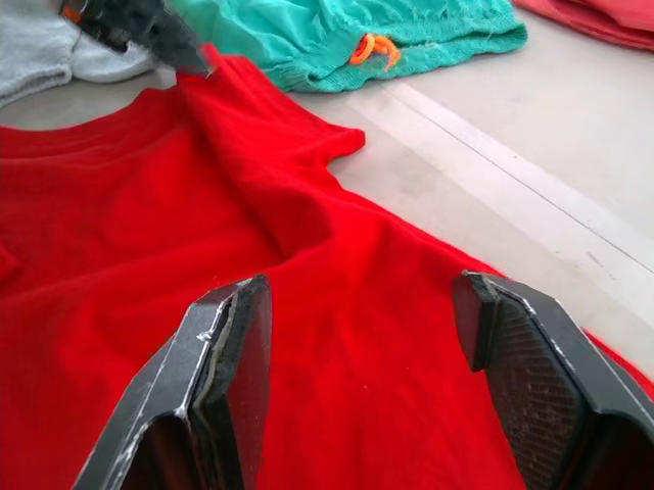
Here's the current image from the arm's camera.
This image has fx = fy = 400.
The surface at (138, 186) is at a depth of 22.0 cm.
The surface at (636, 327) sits 18.1 cm from the camera.
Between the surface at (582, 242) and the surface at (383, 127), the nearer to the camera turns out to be the surface at (582, 242).
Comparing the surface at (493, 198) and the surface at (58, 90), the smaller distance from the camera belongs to the surface at (493, 198).
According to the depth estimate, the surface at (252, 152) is 22.9 cm from the camera.
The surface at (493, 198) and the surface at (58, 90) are 32.0 cm apart.
